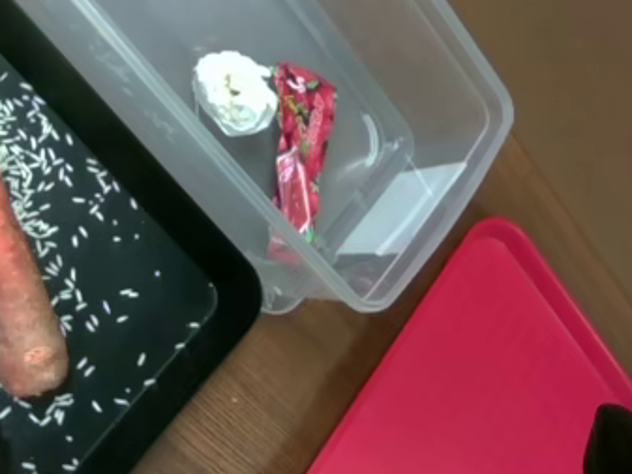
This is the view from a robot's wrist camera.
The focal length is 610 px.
Is the tool tip left of the carrot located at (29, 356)? True or false?
false
Question for the scene: gripper goes 4 inches ahead in its facing direction — is the red tray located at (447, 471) still beyond it? True or false?
true
Left of the end effector or right of it, where's the red tray?
right
